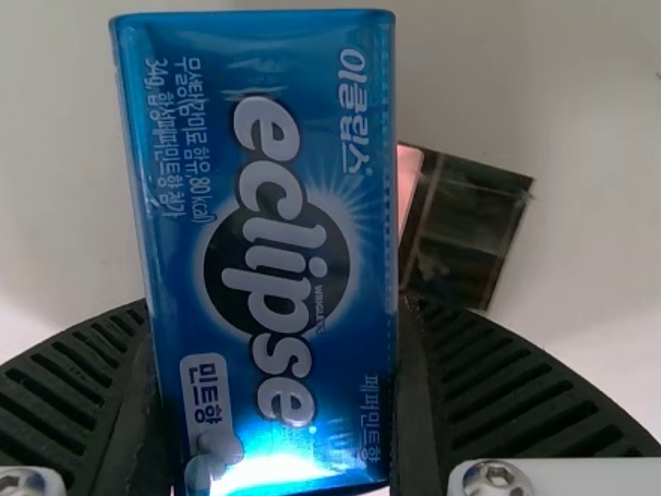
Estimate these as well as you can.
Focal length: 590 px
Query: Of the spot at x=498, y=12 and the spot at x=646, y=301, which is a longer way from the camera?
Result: the spot at x=646, y=301
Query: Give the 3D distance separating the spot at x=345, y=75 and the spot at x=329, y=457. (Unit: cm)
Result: 5.7 cm
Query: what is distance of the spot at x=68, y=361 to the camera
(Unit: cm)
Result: 9.0 cm
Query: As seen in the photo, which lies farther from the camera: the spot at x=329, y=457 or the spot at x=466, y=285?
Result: the spot at x=466, y=285
